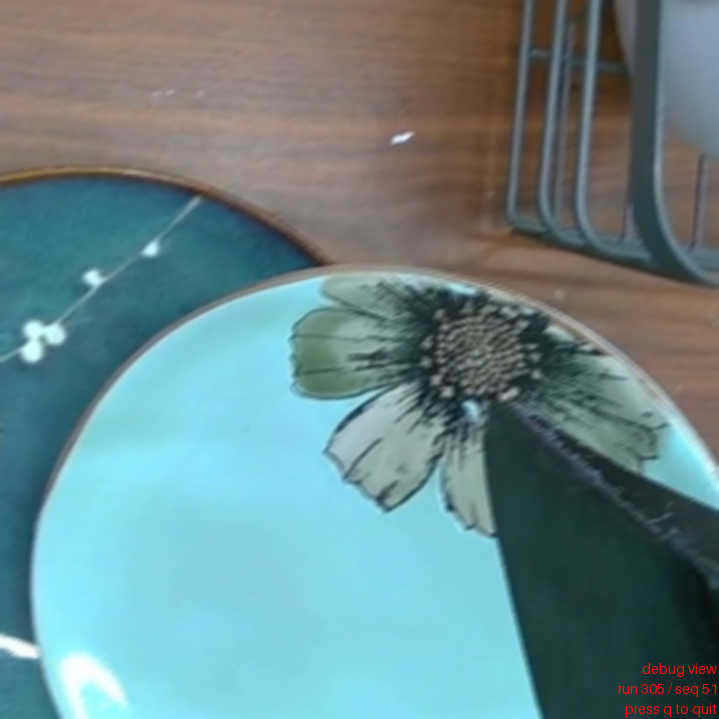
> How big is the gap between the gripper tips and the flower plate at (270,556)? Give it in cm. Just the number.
12.4
